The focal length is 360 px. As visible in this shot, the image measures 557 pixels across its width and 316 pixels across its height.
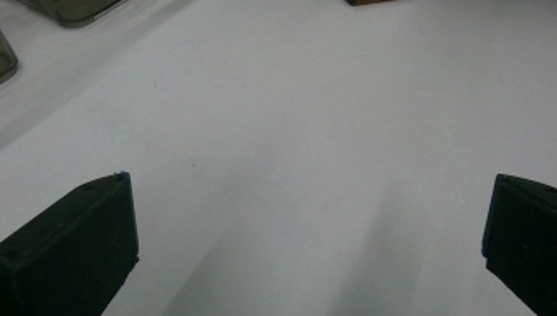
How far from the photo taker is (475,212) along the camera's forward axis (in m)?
0.15

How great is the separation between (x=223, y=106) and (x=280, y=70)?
3.9cm

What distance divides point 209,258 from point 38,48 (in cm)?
13.9

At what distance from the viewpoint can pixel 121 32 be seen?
0.19 m

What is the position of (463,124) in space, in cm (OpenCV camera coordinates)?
(9.2, -1.6, 17.8)

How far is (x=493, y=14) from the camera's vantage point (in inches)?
9.66

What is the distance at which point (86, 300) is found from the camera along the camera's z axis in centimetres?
6.9

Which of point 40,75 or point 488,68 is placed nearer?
point 40,75

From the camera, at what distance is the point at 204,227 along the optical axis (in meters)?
0.13

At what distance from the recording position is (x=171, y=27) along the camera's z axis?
196 mm

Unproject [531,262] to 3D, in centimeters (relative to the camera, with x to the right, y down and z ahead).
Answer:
(5.1, 2.1, 7.1)

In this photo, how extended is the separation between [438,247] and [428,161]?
4.1cm

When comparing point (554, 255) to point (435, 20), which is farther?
point (435, 20)

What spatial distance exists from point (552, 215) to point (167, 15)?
0.654ft

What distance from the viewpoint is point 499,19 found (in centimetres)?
24.2

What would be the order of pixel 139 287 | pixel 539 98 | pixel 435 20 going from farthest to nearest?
pixel 435 20 → pixel 539 98 → pixel 139 287

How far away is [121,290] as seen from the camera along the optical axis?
11.4cm

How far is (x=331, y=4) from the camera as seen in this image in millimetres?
229

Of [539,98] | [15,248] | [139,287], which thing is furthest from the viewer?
[539,98]

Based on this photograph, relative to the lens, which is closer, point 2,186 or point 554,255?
point 554,255

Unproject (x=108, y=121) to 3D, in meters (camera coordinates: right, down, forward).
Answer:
(-0.073, -0.016, 0.154)

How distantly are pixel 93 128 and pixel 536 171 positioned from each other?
19.9cm

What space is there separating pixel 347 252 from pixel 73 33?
172mm
